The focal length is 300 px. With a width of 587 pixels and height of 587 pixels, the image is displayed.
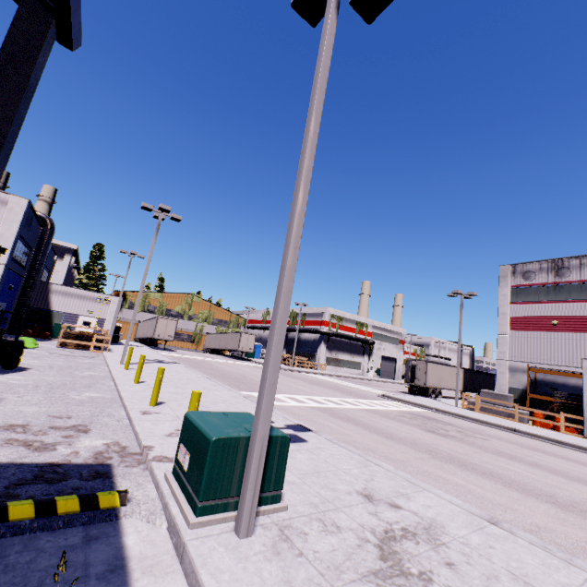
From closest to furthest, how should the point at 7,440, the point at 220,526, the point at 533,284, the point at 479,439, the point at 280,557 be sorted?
the point at 280,557, the point at 220,526, the point at 7,440, the point at 479,439, the point at 533,284

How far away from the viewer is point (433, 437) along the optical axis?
1283 centimetres

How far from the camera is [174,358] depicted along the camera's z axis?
30.0m

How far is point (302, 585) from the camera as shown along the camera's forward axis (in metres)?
3.10

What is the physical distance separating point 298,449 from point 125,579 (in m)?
4.84

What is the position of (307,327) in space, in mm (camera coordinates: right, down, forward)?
(2675, 6371, 55591)

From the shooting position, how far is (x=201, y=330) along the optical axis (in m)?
56.5

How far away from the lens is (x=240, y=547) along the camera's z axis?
3522 mm

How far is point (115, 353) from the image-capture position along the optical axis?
22.7 m

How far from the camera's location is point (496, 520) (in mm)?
5300

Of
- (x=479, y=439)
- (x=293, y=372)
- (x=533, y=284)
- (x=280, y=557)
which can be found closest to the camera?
(x=280, y=557)

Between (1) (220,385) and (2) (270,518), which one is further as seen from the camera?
(1) (220,385)

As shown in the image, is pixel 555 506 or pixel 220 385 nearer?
pixel 555 506

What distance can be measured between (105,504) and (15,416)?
190 inches

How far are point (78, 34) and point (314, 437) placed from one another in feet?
30.9

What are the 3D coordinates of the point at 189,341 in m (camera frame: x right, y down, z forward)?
(-19.52, 8.96, 55.46)

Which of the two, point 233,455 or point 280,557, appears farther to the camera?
point 233,455

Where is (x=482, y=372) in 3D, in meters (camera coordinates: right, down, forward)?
(24.35, 10.21, 38.13)

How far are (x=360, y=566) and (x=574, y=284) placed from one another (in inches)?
1348

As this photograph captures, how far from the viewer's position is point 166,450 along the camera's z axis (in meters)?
6.00

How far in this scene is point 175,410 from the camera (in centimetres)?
923

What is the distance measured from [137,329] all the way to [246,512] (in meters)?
52.7

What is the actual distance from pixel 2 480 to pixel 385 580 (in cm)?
543
